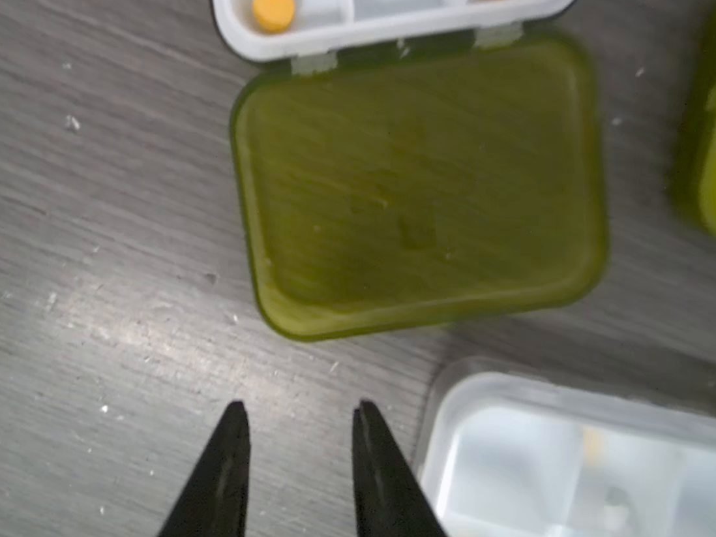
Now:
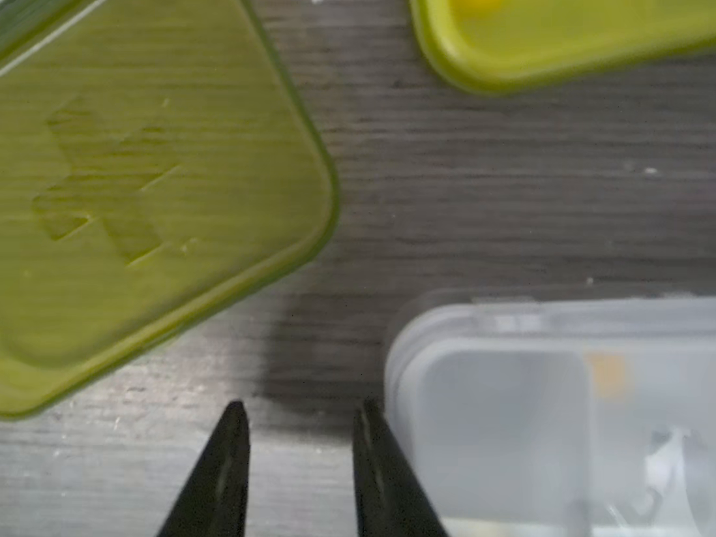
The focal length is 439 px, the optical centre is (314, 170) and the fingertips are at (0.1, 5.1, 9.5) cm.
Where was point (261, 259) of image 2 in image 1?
[508, 288]
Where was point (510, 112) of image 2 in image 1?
[709, 252]
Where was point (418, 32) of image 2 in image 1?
[705, 186]
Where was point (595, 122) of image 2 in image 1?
out of view
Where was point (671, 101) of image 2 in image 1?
out of view
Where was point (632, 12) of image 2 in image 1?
out of view
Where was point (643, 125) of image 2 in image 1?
out of view
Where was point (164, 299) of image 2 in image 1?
[417, 288]
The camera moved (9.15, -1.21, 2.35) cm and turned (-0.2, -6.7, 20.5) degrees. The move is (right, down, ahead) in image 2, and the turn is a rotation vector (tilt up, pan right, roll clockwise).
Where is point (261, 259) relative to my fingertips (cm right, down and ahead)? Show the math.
Match in image 1: (508, 288)
Lens distortion: small
With the camera's turn undone = (508, 288) rotated by (0.2, 6.7, -20.5) degrees = (604, 204)
Disparity in x = 604 - 261 = 343 px
Pixels from centre = 604 - 314 = 290 px
Depth = (focal length × move right - pixels from centre × move ahead) / disparity = (439 × 9.15 - 290 × 2.35) / 343 = (4016.85 - 681.5) / 343 = 3335.35 / 343 = 9.7 cm
Right of the camera ≈ -1.2 cm
Down from the camera ≈ 1.8 cm
Offset = (right, down, depth) - fingertips = (-1.2, 1.8, 9.7) - (0.1, 5.1, 9.5) = (-1.3, -3.3, 0.2) cm
Between the fingers? no
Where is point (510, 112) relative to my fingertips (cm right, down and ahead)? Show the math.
Match in image 1: (709, 252)
Lens distortion: small
With the camera's turn undone = (709, 252) rotated by (0.2, 6.7, -20.5) degrees = (817, 89)
Disparity in x = 817 - 510 = 307 px
Pixels from centre = 817 - 314 = 503 px
Depth = (focal length × move right - pixels from centre × move ahead) / disparity = (439 × 9.15 - 503 × 2.35) / 307 = (4016.85 - 1182.05) / 307 = 2834.8 / 307 = 9.2 cm
Right of the camera = (x - centre x) × depth / focal length = (510 - 314) × 9.2 / 439 = 4.1 cm
Down from the camera = (y - centre y) × depth / focal length = (112 - 170) × 9.2 / 439 = -1.2 cm
Offset = (right, down, depth) - fingertips = (4.1, -1.2, 9.2) - (0.1, 5.1, 9.5) = (4.0, -6.3, -0.3) cm
Between the fingers? no
